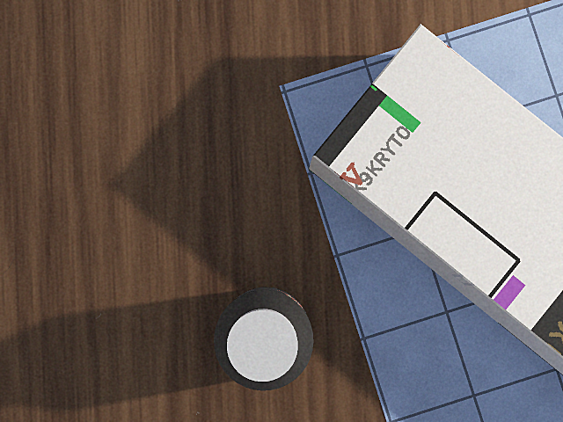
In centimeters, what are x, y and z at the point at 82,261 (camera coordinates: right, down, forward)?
(-10.4, 2.6, 49.6)

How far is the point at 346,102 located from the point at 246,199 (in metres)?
0.073

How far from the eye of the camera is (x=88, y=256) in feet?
1.627

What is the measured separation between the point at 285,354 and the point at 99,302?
0.134m

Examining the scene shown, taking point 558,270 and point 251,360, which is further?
point 558,270

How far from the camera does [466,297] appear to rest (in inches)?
19.45

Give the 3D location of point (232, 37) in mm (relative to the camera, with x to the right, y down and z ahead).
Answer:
(-26, -91, 502)

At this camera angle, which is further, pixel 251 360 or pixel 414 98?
pixel 414 98

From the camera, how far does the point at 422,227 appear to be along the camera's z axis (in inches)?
16.98

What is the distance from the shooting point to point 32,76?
50.1 centimetres

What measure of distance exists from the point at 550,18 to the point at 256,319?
0.765 ft

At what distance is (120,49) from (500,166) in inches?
8.13

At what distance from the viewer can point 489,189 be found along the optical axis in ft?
1.418

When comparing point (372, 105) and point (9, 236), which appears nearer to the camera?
point (372, 105)

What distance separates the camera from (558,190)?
432 mm

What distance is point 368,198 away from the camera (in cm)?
43.2

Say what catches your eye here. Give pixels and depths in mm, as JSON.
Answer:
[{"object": "bottle", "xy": [264, 338], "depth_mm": 403}]

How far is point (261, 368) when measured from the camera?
0.402 metres
